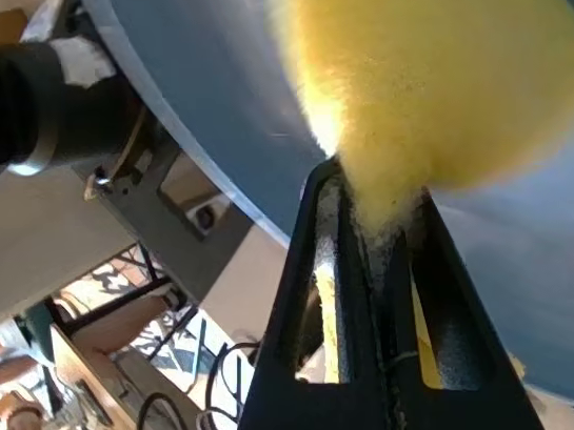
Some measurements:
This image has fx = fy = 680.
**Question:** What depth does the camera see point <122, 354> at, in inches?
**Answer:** 77.0 in

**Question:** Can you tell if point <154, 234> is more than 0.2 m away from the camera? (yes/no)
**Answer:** Yes

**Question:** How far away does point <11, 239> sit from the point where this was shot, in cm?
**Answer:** 172.2 cm

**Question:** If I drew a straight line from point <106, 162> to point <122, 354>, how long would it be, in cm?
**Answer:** 156.7 cm

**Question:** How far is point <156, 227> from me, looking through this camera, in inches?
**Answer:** 19.9 in

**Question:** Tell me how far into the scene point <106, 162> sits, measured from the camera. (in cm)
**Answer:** 49.2 cm

